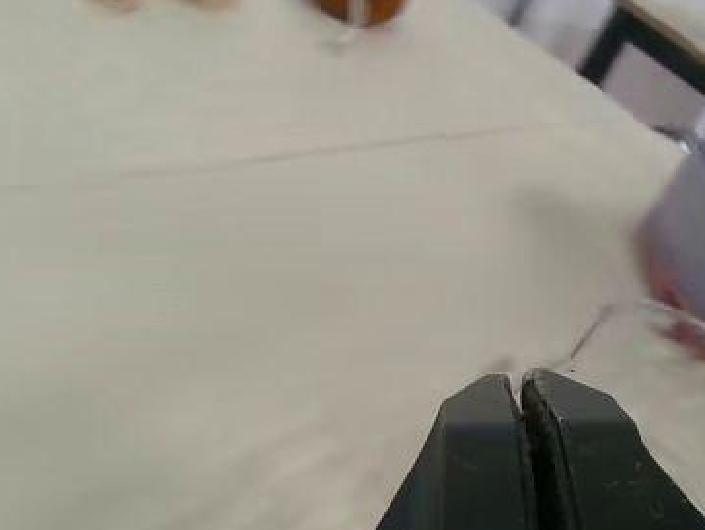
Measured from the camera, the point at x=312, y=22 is 56.3 cm away.
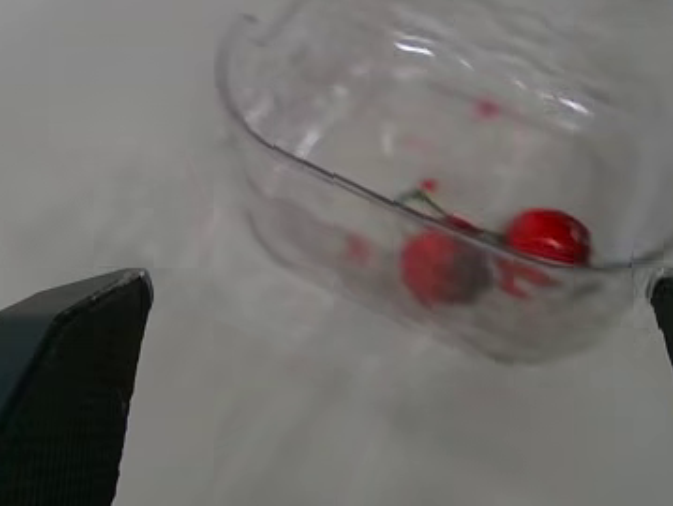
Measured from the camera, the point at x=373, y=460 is 23.4 cm away.
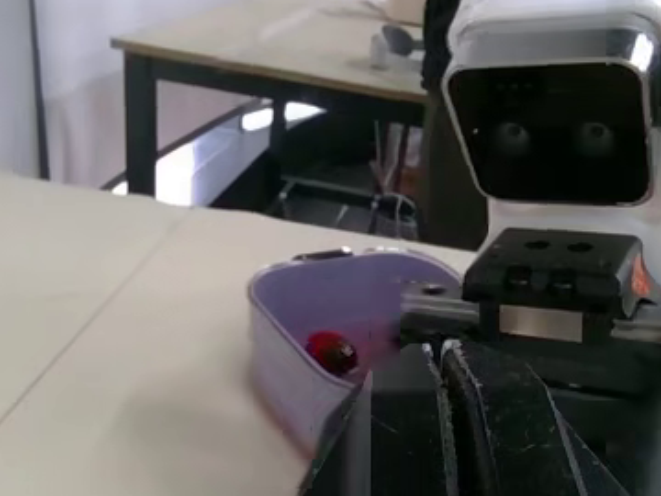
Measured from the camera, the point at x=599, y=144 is 15.1 cm away.
